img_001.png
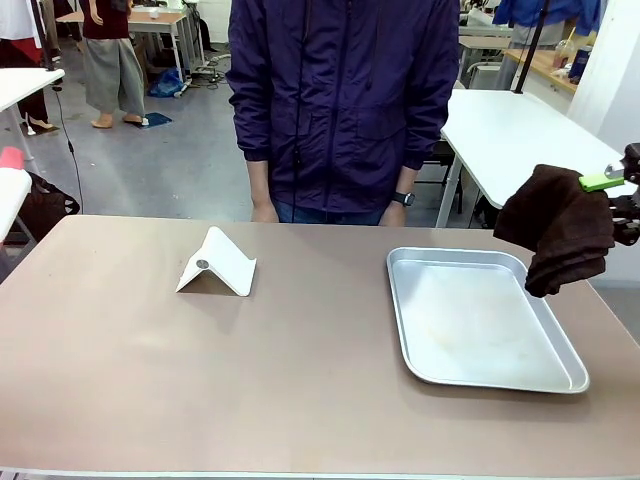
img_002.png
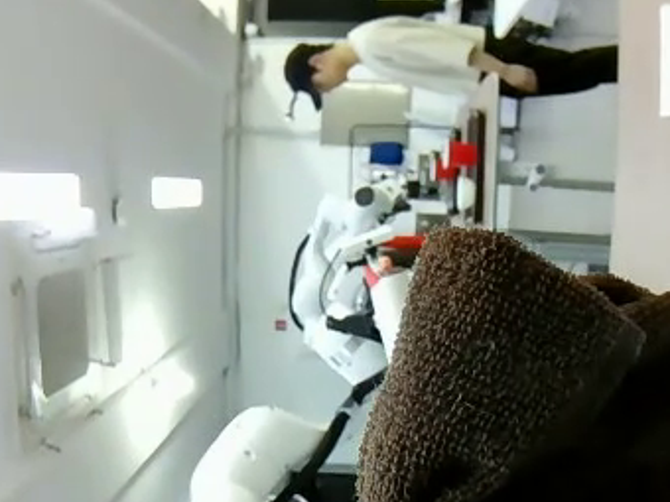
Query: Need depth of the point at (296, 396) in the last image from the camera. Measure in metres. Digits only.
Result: 5.9
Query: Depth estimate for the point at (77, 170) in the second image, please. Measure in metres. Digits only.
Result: 3.2
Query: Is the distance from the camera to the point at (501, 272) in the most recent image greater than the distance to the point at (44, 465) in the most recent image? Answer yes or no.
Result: no
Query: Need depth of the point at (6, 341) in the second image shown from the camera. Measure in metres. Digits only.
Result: 2.5
